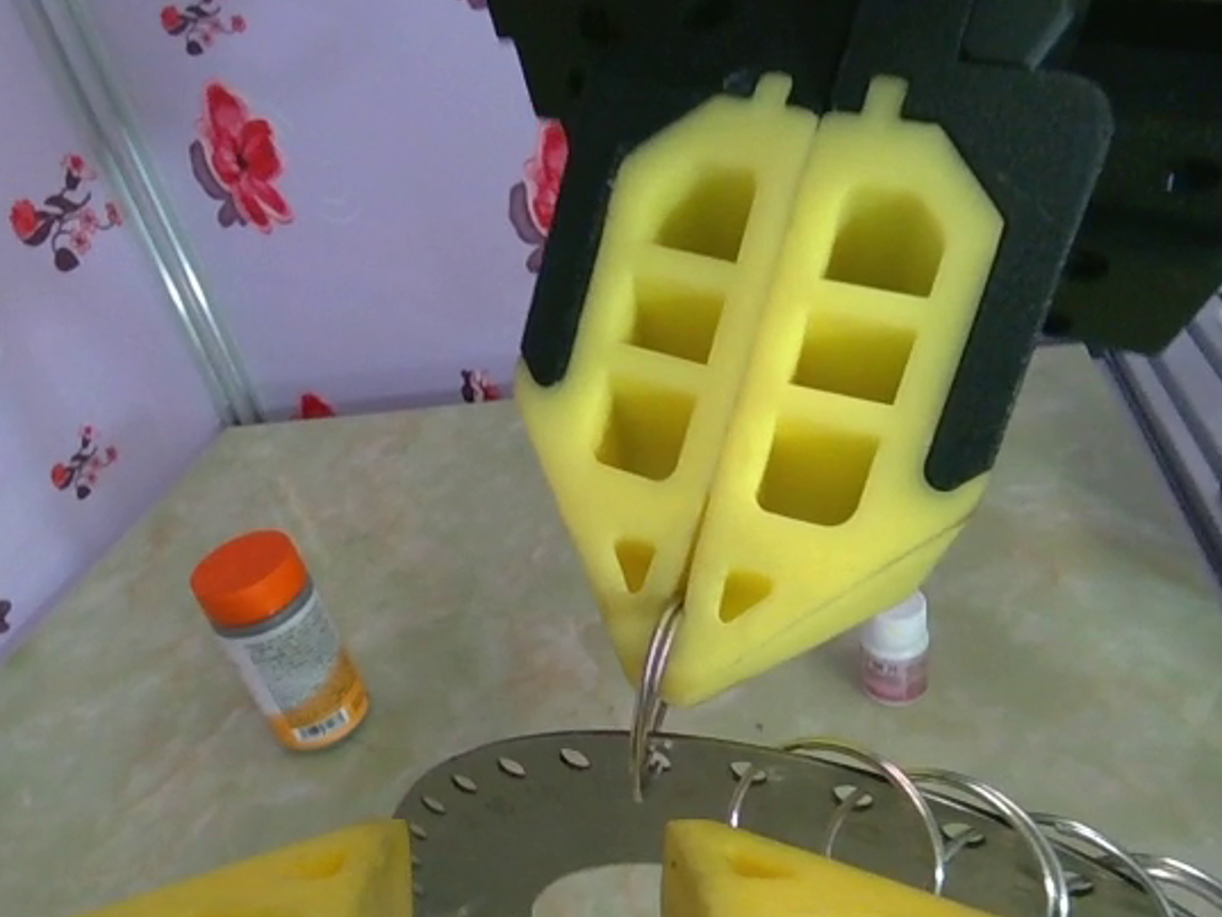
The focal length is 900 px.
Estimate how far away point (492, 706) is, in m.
0.461
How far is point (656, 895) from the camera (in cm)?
35.4
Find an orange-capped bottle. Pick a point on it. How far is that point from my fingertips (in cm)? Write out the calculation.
Where the fingertips would meet: pixel (533, 806), depth ~ 9.5 cm
Orange-capped bottle: pixel (253, 585), depth ~ 40.7 cm
Forward = object depth - fingertip depth = 40.7 - 9.5 = 31.2 cm
Right of the fingertips ~ -12.4 cm
Down from the fingertips ~ -0.3 cm
Total distance = sqrt(forward**2 + right**2 + down**2) = sqrt(31.2**2 + (-12.4)**2 + (-0.3)**2) = 33.6 cm
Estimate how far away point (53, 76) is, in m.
0.700
